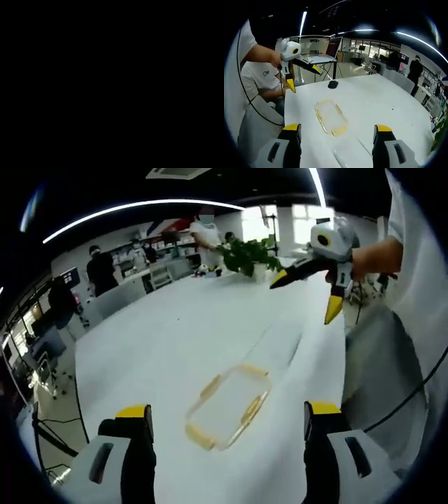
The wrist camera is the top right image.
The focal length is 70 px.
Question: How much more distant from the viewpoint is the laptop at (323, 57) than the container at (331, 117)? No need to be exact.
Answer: 442 mm

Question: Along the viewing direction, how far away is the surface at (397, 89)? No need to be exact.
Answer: 644 mm

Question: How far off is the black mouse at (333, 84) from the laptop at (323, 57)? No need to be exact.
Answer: 410 mm

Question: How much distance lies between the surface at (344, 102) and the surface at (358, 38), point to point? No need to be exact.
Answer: 6187 mm

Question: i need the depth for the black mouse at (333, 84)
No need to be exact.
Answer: 523 mm

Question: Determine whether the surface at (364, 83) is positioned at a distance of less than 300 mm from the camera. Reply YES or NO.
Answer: NO

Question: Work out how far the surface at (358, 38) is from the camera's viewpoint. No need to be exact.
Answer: 4678 mm

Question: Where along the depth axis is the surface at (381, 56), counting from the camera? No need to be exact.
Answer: 3487 mm

